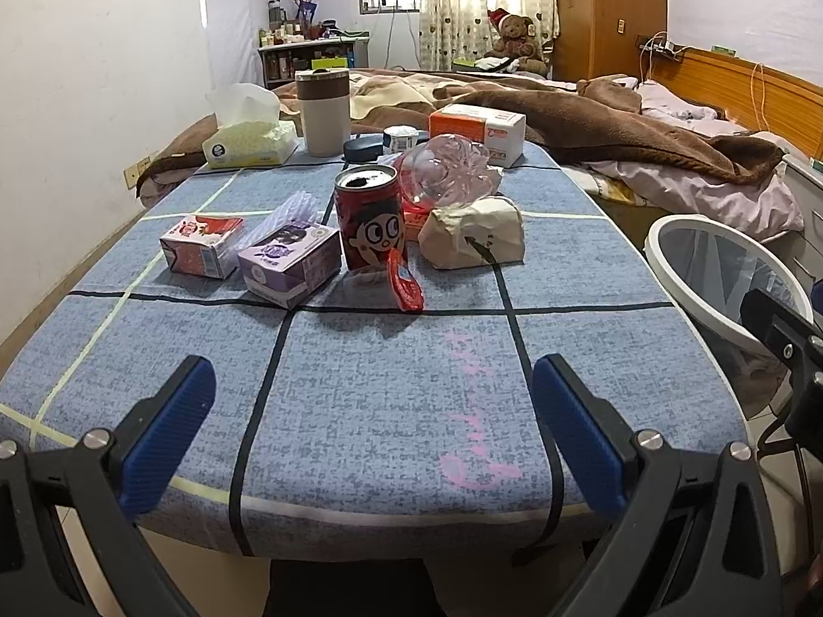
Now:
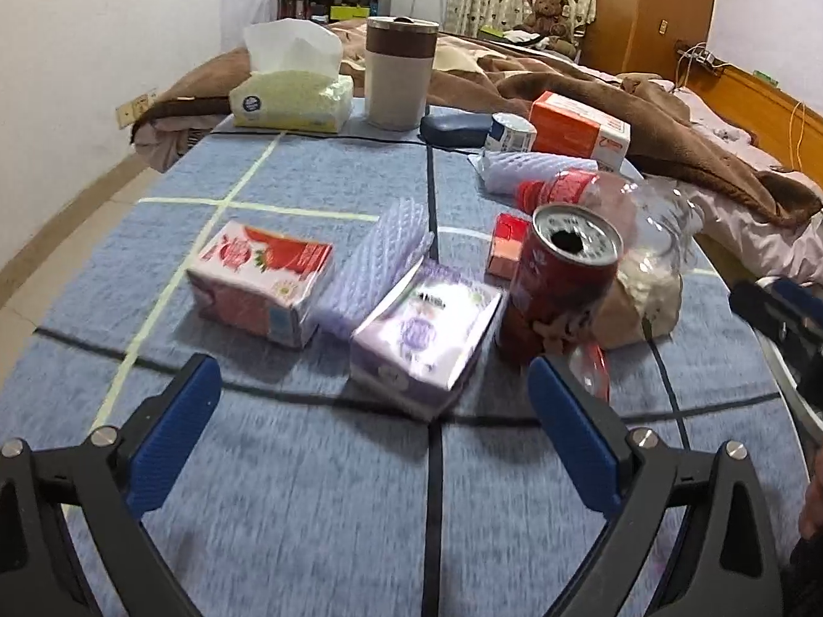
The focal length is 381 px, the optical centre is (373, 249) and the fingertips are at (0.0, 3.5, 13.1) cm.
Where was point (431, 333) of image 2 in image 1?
[284, 251]
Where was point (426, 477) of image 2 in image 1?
[277, 335]
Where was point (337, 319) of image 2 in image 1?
[236, 252]
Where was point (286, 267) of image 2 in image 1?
[215, 232]
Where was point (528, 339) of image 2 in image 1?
[354, 255]
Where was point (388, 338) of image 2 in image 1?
[255, 253]
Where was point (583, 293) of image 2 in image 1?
[371, 211]
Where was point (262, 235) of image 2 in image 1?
[205, 218]
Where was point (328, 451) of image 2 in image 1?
[225, 324]
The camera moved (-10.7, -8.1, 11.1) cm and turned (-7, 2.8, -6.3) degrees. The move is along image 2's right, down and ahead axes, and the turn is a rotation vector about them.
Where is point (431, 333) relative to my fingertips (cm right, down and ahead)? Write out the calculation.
Same point in image 1: (284, 251)
Lens distortion: small
With the camera's turn undone = (284, 251) rotated by (7, -2.8, 6.3) degrees = (266, 193)
Parallax in x = 266 − 431 = -165 px
Pixels from centre = 266 − 373 = -107 px
Depth = (focal length × move right − pixels from centre × move ahead) / parallax = (381 × (-10.7) − (-107) × 11.1) / (-165) = (-4076.7 − (-1187.7)) / (-165) = -2889 / (-165) = 17.5 cm
Right of the camera = (x − centre x) × depth / focal length = (431 − 373) × 17.5 / 381 = 2.7 cm
Down from the camera = (y − centre y) × depth / focal length = (333 − 249) × 17.5 / 381 = 3.9 cm
Offset = (right, down, depth) − fingertips = (2.7, 3.9, 17.5) − (0.0, 3.5, 13.1) = (2.7, 0.4, 4.4) cm
Between the fingers? no
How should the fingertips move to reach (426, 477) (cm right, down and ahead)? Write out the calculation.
Same point in image 1: (277, 335)
Lens distortion: too large to triangulate
Estimated depth ≈ 14.6 cm
Right of the camera ≈ 2.4 cm
Down from the camera ≈ 10.1 cm
Offset = (right, down, depth) − fingertips = (2.4, 10.1, 14.6) − (0.0, 3.5, 13.1) = (2.4, 6.6, 1.5) cm
Between the fingers? no
